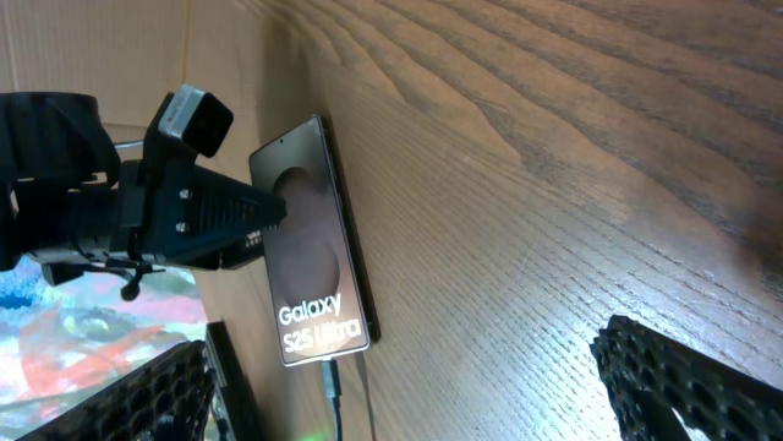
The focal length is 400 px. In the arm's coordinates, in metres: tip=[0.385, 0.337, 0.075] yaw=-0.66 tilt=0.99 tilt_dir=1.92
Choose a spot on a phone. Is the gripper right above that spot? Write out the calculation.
Phone: pixel (321, 270)
Where the gripper would land: (566, 319)
Error right in the picture ≈ -0.164 m
Error up in the picture ≈ 0.006 m
Picture right, in the arm's axes = (cos(yaw), sin(yaw)) = (cos(-0.66), sin(-0.66)) = (0.790, -0.613)
Picture up, in the arm's axes = (-sin(yaw), cos(yaw)) = (0.613, 0.790)
Move = error right × picture right + error up × picture up = -0.164 × (0.790, -0.613) + 0.006 × (0.613, 0.790) = (-0.126, 0.105) m
New position = tip + move = (0.385, 0.337) + (-0.126, 0.105) = (0.259, 0.442) m
Distance to move = √((-0.126)² + 0.105²) = 0.164 m
Lined up (within 0.02 m)? 0.164 ≥ 0.02, so no
